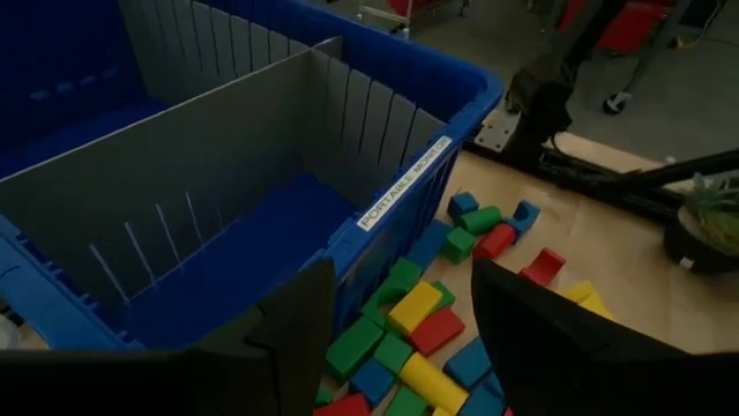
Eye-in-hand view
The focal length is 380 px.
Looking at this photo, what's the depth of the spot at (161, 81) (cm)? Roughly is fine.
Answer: 59 cm
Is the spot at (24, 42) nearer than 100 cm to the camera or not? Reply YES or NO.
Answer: YES
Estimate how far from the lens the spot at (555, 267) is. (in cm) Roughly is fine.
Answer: 47 cm
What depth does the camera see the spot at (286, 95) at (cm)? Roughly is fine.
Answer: 45 cm
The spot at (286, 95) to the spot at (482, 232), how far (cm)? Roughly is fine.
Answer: 31 cm
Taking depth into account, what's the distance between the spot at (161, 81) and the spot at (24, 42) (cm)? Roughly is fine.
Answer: 16 cm
